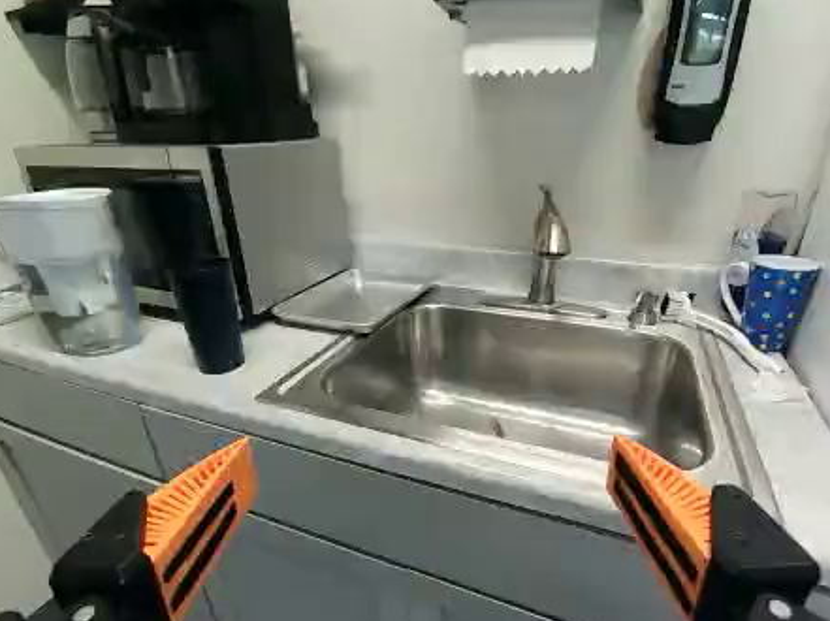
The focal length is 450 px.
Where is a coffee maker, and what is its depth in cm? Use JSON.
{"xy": [194, 36], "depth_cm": 77.0}
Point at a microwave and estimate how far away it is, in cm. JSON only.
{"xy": [253, 206], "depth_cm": 77.8}
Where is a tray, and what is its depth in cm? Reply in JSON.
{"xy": [354, 302], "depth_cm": 96.6}
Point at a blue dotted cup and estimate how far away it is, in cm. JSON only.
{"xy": [780, 286], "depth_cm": 67.1}
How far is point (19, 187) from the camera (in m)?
1.003
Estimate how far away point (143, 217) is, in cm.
78.6
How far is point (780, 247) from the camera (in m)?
0.733
